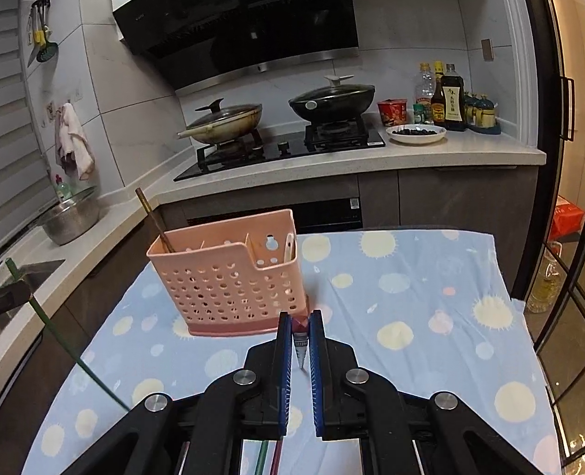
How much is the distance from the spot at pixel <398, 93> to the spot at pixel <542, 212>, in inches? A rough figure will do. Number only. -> 32
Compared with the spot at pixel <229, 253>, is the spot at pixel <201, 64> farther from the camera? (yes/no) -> yes
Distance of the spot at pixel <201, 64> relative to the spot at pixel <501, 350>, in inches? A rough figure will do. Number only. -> 55
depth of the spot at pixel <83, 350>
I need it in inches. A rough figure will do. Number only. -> 22
